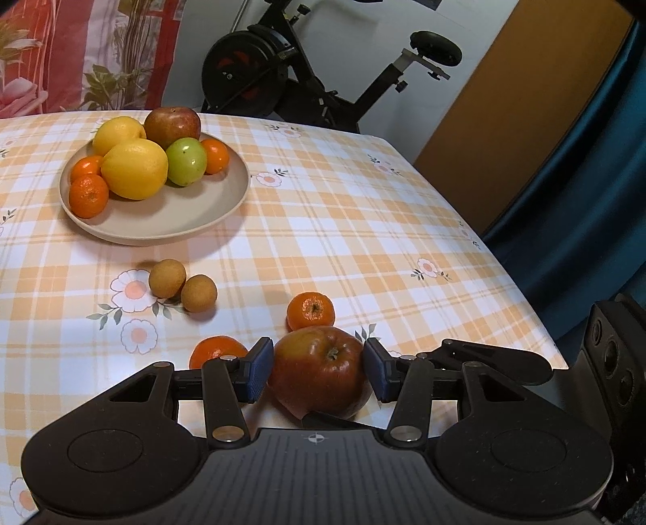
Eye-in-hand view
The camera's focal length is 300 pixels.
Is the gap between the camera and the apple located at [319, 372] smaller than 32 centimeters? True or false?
True

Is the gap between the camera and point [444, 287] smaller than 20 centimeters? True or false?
False

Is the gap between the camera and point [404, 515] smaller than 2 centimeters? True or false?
False

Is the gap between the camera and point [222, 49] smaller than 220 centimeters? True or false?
True

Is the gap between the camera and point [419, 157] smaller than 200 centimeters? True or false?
True

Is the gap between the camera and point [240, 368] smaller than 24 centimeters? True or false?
True

